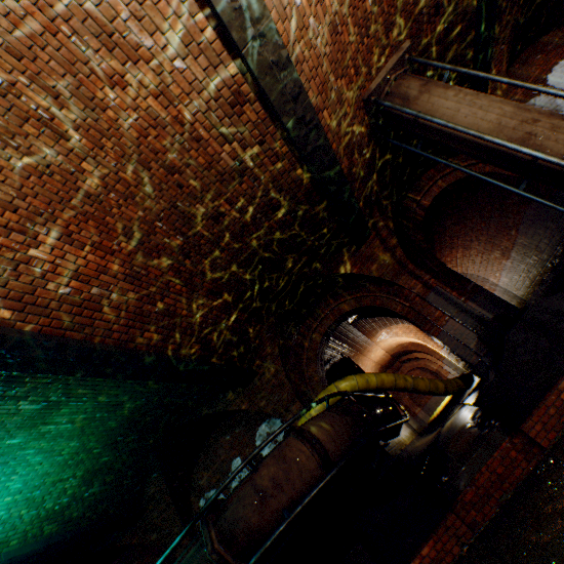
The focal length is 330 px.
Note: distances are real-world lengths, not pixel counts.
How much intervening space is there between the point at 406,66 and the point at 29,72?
6.38 meters

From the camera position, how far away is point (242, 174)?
5.50 m

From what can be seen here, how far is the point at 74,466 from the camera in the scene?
23.1 ft

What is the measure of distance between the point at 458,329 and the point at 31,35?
9.26m

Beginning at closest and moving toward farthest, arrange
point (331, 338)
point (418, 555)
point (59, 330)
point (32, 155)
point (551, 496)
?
point (32, 155) < point (59, 330) < point (551, 496) < point (418, 555) < point (331, 338)

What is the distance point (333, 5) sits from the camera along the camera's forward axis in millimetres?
4904

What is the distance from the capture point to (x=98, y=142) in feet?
13.2

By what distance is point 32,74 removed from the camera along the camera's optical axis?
3.32 metres

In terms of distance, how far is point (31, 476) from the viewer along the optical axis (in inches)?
252

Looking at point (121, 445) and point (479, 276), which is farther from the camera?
point (479, 276)

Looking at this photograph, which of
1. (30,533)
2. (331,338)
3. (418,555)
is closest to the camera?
(418,555)

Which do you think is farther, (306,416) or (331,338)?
(331,338)

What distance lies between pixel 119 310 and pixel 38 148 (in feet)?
8.26

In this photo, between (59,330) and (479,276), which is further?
(479,276)

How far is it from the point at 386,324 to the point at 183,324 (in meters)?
10.8

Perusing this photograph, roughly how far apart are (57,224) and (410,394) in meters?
28.0

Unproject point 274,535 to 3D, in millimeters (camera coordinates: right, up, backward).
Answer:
(-101, -3728, -4822)

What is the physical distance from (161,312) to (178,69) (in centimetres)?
381

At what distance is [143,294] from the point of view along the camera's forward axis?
556 centimetres

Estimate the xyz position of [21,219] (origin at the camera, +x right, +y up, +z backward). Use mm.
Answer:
(-2997, 713, -3906)

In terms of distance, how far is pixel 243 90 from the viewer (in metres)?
4.50

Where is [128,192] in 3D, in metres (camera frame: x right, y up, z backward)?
(-2.09, 1.23, -4.58)

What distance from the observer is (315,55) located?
198 inches
